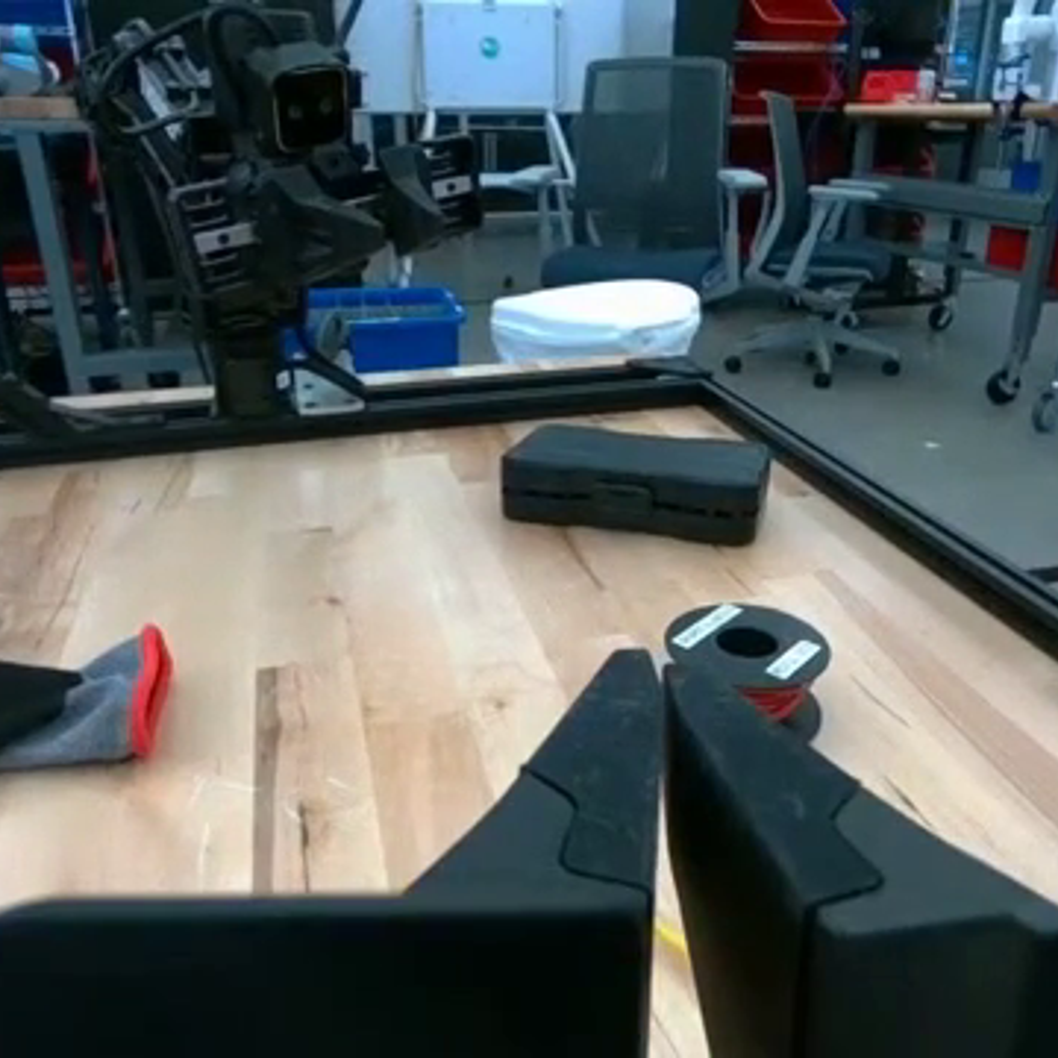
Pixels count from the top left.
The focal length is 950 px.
**What does the black case at [674, 486] measure lengthwise? Measure in centimeters.**
15.7 centimetres

**Can you tell how far the black round spool at [759, 648] is from the camera? Measure in centimeters.**
39.8 centimetres

**what's the real distance the black round spool at [759, 648] to the black case at [674, 486]
Measure in centimeters.**
17.6 centimetres

**What's the range from the camera to the black case at [674, 486]? Measure in centimeters.**
55.6 centimetres

